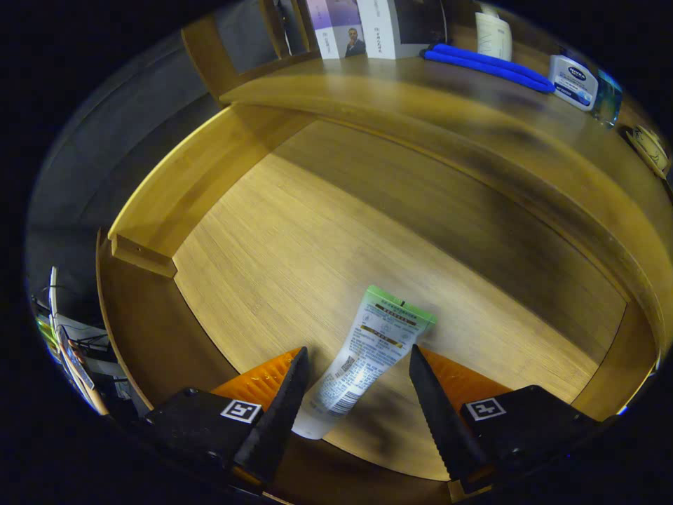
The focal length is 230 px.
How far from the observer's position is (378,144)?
23.7 cm

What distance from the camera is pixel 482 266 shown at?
0.159m

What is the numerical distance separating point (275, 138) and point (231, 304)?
0.751ft

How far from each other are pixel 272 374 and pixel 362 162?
23.4cm

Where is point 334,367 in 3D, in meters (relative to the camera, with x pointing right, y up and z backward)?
(-0.004, -0.095, -0.147)

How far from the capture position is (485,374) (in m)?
0.124

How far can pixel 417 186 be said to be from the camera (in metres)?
0.203

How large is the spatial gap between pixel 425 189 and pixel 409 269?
93 millimetres

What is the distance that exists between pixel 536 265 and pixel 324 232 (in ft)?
0.646

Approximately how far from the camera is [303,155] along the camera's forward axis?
253 mm

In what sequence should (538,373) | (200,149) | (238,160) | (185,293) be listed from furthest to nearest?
(238,160) → (185,293) → (200,149) → (538,373)

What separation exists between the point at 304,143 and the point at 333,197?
115mm

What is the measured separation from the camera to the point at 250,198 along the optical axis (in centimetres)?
24.0

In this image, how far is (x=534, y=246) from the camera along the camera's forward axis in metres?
0.152

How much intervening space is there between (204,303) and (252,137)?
21.6 centimetres

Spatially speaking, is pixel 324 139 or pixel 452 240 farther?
pixel 324 139

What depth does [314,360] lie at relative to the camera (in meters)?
0.160

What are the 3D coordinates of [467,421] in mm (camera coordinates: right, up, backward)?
(44, -69, -48)

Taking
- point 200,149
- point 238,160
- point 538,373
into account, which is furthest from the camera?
point 238,160

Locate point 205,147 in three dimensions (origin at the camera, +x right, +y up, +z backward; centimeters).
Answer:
(-14.2, 12.7, -19.0)

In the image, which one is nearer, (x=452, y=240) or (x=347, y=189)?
(x=452, y=240)

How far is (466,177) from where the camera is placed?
19.6 centimetres
